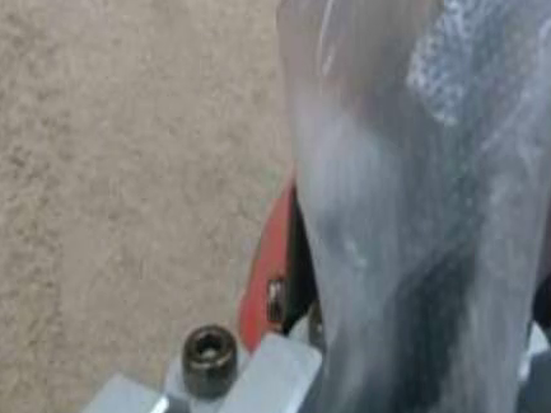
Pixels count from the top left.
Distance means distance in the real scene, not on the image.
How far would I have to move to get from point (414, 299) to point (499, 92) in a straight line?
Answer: About 1 inch
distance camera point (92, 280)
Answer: About 17 inches
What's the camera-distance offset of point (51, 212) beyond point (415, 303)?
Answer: About 14 inches
